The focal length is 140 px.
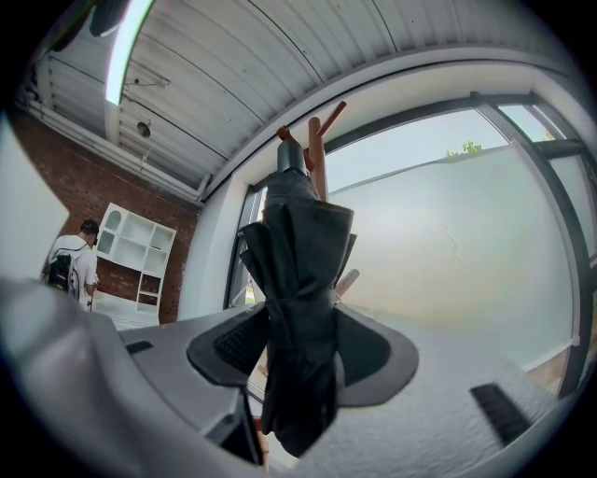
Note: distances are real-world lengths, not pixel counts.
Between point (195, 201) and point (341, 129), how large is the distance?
2269mm

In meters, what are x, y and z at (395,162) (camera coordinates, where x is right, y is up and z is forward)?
(0.650, 0.501, 0.790)

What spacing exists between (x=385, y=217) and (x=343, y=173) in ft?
1.70

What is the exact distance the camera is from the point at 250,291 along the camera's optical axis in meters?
1.43

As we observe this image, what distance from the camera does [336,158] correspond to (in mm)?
1147

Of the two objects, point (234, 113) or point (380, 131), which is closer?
point (380, 131)

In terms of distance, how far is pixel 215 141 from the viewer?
56.18 inches

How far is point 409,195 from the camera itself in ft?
2.21

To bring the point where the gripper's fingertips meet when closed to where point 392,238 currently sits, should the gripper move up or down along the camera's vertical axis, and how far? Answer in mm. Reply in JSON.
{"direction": "up", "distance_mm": 42}

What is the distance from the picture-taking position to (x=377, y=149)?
910 mm

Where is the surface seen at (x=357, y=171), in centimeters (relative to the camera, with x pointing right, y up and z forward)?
(43.7, 49.0, 96.3)

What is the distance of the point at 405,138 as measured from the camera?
0.78 meters

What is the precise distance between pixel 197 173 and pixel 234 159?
0.99 meters

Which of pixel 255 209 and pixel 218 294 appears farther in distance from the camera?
pixel 255 209

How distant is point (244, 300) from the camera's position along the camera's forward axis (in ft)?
4.48

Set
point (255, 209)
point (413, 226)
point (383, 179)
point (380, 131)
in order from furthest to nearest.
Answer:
point (255, 209)
point (380, 131)
point (383, 179)
point (413, 226)

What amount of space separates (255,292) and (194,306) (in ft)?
2.09

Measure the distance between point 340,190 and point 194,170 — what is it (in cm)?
230.5

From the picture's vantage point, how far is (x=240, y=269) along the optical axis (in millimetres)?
1400

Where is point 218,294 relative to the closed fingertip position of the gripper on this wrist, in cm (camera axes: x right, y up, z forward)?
(-78.4, -51.6, 110.6)

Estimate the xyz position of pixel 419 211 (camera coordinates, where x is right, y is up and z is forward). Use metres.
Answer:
(0.643, 0.134, 0.619)

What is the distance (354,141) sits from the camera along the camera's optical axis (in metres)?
1.05

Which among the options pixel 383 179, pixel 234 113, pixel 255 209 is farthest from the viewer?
pixel 255 209

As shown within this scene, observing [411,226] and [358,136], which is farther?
[358,136]

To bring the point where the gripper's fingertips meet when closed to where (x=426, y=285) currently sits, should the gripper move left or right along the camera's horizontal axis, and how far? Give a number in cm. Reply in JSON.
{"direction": "right", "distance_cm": 60.2}

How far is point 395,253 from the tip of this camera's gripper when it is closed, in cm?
73.4

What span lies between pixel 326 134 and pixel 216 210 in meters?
1.43
